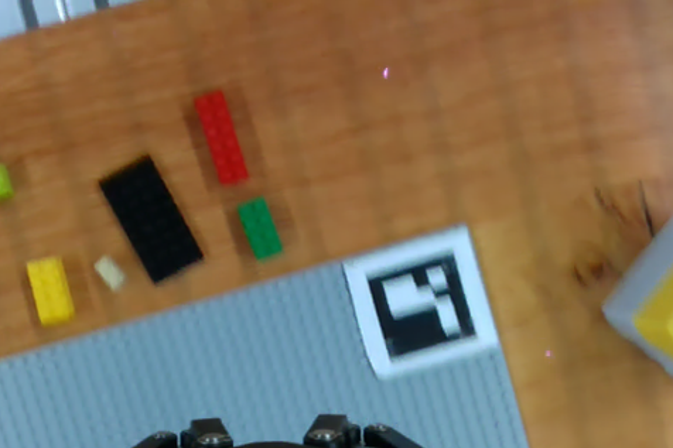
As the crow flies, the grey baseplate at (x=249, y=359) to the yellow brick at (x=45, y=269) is 121 millimeters.
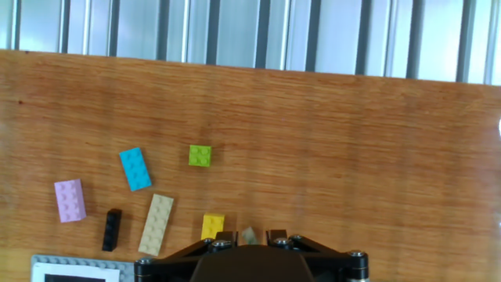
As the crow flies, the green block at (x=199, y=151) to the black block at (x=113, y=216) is 84 millimeters.
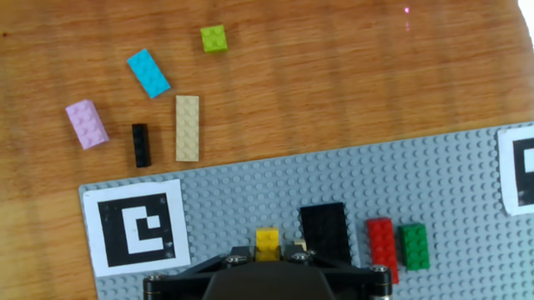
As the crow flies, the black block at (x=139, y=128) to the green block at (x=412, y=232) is 211 millimeters.
